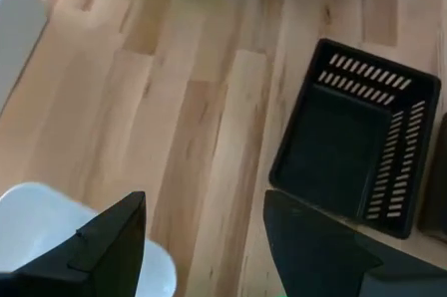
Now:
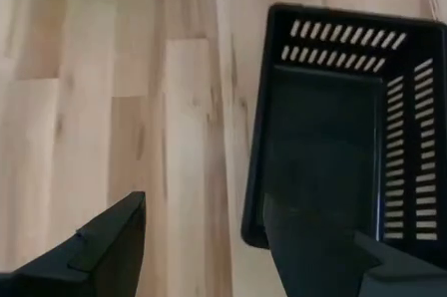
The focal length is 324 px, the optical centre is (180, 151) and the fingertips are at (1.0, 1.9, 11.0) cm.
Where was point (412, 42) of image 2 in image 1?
[414, 86]
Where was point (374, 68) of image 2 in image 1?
[385, 101]
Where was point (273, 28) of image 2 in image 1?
[318, 56]
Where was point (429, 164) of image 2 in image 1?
[404, 176]
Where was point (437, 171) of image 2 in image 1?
[408, 181]
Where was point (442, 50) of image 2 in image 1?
[433, 96]
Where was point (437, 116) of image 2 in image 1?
[419, 139]
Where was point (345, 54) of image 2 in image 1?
[366, 86]
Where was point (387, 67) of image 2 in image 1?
[395, 102]
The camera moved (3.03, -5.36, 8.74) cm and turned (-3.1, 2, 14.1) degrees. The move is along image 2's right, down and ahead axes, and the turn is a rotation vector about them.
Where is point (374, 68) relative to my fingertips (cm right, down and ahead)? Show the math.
In image 1: (385, 101)
Lens distortion: small
Without the rotation = (385, 101) rotated by (3.1, -2, -14.1) degrees = (352, 37)
Disparity in y = 37 − 68 = -31 px
Pixels from centre = 37 − 151 = -114 px
Depth = (focal length × move down − pixels from centre × move ahead) / disparity = (324 × (-5.36) − (-114) × 8.74) / (-31) = (-1736.64 − (-996.36)) / (-31) = -740.28 / (-31) = 23.9 cm
Right of the camera ≈ 14.5 cm
Down from the camera ≈ -6.2 cm
From the fingertips = (right, down, depth) − fingertips = (14.5, -6.2, 23.9) − (1.0, 1.9, 11.0) = (13.5, -8.1, 12.9) cm
Between the fingers? no
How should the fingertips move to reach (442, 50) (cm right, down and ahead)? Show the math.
In image 1: (433, 96)
Lens distortion: small
Without the rotation = (433, 96) rotated by (3.1, -2, -14.1) degrees = (396, 21)
Disparity in x = 396 − 442 = -46 px
Pixels from centre = 396 − 180 = 216 px
Depth = (focal length × move right − pixels from centre × move ahead) / disparity = (324 × 3.03 − 216 × 8.74) / (-46) = (981.72 − 1887.84) / (-46) = -906.12 / (-46) = 19.7 cm
Right of the camera ≈ 16.2 cm
Down from the camera ≈ -6.2 cm
From the fingertips = (right, down, depth) − fingertips = (16.2, -6.2, 19.7) − (1.0, 1.9, 11.0) = (15.2, -8.1, 8.7) cm
Between the fingers? no
